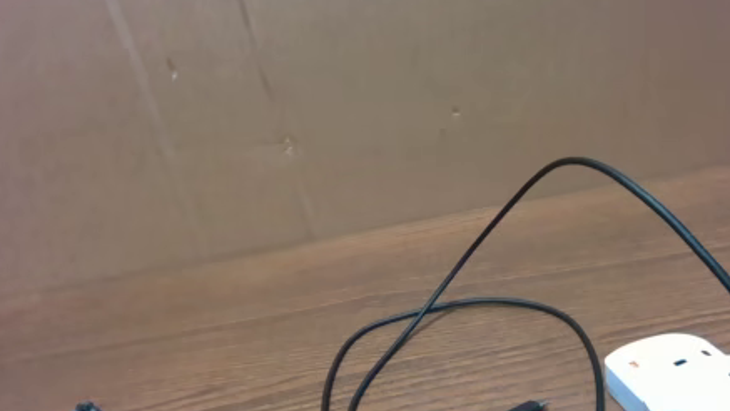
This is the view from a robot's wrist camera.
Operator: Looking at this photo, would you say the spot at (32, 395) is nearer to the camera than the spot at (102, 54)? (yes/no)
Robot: Yes.
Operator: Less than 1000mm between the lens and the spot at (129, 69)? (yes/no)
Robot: Yes.
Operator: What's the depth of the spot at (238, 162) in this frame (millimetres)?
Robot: Approximately 640mm.
